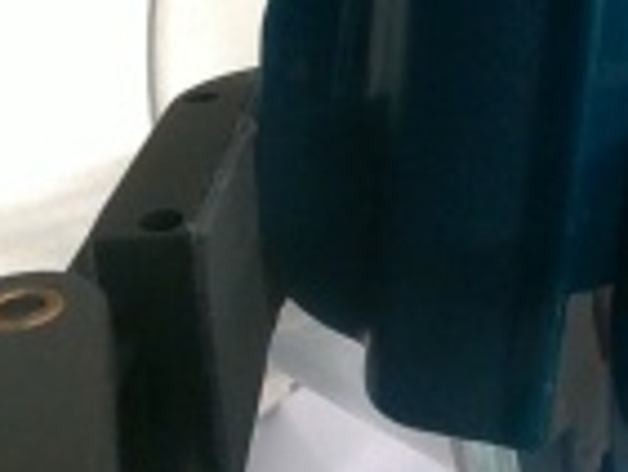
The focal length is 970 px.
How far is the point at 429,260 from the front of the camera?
9.6 cm

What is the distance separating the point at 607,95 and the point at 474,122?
0.013 meters

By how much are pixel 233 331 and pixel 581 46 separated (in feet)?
0.135

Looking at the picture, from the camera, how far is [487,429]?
0.100m

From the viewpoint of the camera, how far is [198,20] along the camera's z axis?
15.7 cm

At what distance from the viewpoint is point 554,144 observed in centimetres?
8.8

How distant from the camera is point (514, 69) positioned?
0.088 metres

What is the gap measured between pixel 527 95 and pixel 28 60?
434 mm

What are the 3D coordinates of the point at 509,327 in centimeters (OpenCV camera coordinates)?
(2.0, 0.9, 9.5)

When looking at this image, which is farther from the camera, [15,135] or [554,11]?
[15,135]

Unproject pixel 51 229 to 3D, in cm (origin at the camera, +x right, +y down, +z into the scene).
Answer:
(-11.1, -0.4, 43.1)

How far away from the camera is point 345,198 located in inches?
4.06

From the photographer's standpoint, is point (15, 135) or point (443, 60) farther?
point (15, 135)

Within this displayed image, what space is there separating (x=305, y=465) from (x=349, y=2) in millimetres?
392

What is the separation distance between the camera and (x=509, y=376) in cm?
9.7

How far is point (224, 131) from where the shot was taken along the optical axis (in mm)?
100

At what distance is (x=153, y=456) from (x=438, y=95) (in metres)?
0.042

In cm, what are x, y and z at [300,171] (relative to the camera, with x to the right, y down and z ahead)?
(-0.1, -0.7, 10.4)

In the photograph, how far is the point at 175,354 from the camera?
0.277 feet
